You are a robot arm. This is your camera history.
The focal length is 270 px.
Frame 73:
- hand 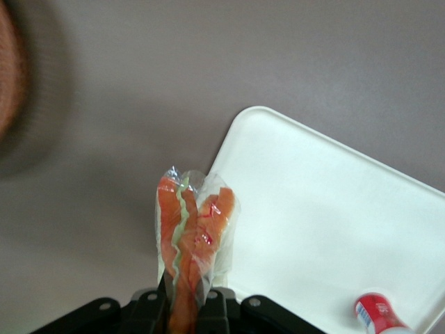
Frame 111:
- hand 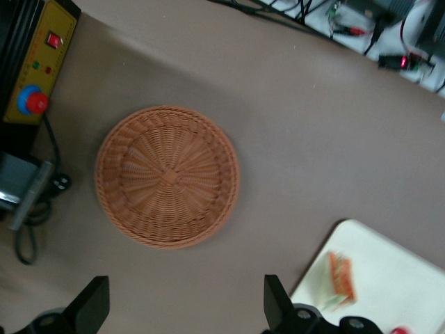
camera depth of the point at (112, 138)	538 mm.
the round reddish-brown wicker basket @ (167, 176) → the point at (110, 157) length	122 mm.
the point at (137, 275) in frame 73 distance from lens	401 mm.
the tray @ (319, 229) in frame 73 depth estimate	363 mm.
